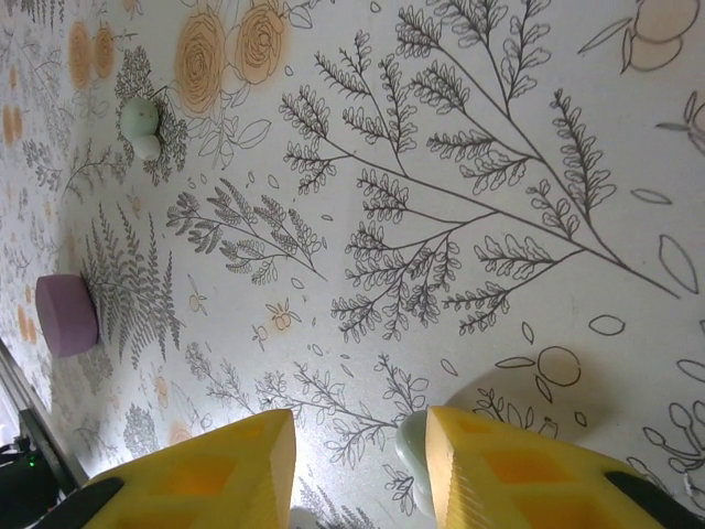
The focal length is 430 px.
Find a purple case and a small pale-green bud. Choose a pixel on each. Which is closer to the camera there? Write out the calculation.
Purple case: at (66, 315), depth ~ 28.0 cm
Small pale-green bud: at (411, 445), depth ~ 11.6 cm
Comparison: 11.6 < 28.0
Answer: small pale-green bud
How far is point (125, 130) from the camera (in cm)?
19.9
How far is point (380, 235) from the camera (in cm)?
12.3
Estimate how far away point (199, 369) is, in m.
0.20
